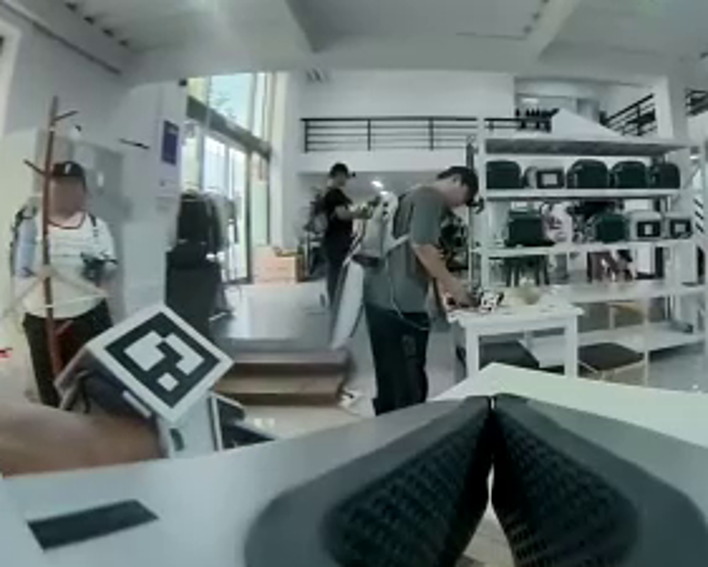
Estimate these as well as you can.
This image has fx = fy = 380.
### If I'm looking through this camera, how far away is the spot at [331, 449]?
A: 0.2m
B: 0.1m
B

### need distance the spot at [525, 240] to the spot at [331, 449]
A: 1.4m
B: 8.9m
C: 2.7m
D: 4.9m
C

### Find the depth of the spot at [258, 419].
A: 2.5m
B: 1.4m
A

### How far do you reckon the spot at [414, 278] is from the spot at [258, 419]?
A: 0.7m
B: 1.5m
B

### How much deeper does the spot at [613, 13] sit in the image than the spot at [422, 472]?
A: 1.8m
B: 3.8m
A

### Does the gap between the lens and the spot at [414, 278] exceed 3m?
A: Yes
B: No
B

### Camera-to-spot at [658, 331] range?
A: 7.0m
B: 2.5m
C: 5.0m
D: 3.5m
B

